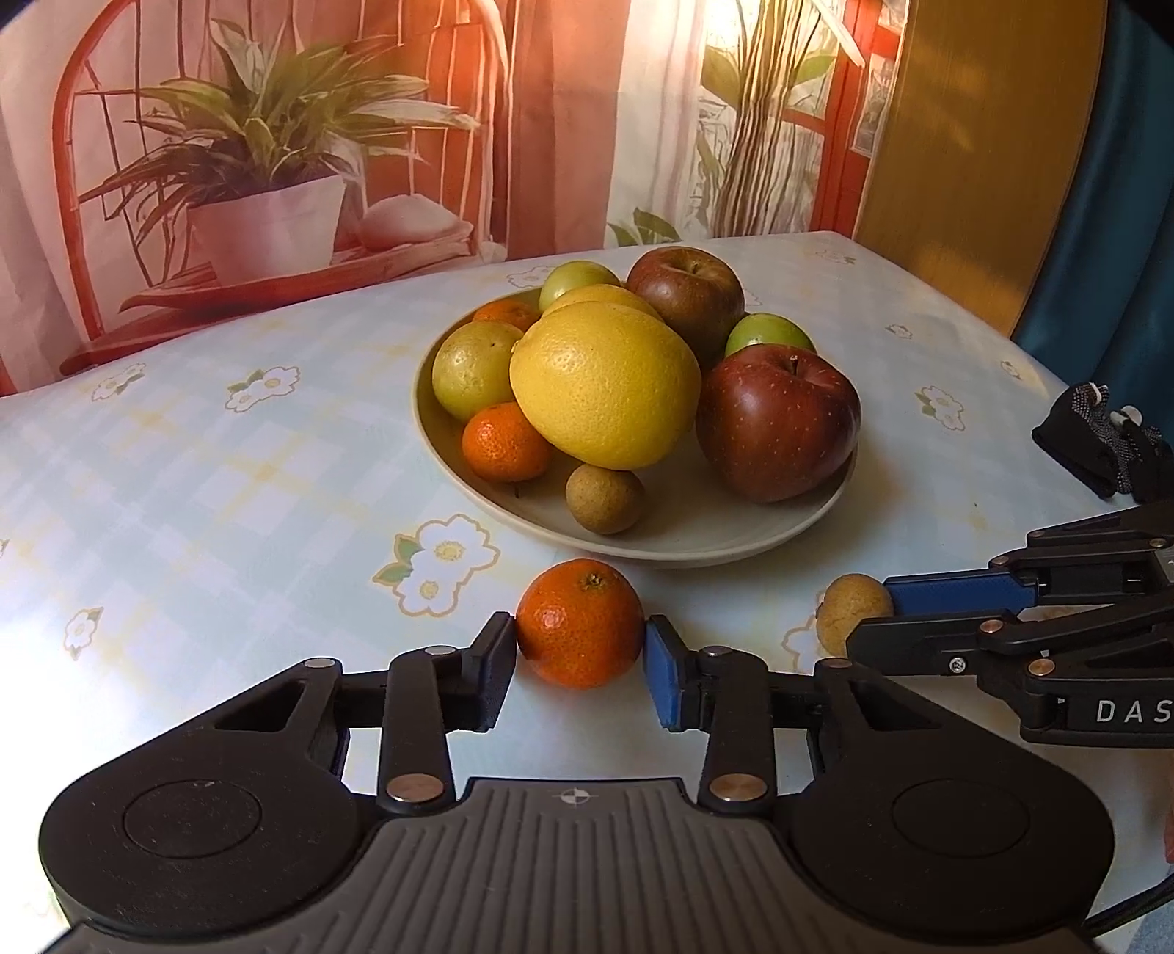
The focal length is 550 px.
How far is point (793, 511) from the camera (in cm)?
20.0
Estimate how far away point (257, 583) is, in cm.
18.0
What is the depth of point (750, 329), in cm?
23.4
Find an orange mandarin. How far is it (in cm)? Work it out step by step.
Location: (579, 624)
Endpoints: (547, 570), (614, 680)
Size in the image = sqrt((614 - 547)^2 + (680 - 570)^2) = 129 px
Actual size: about 3.5 cm
Distance from the camera = focal length * actual size / size in the image = 550 * 3.5 / 129 = 14.9 cm
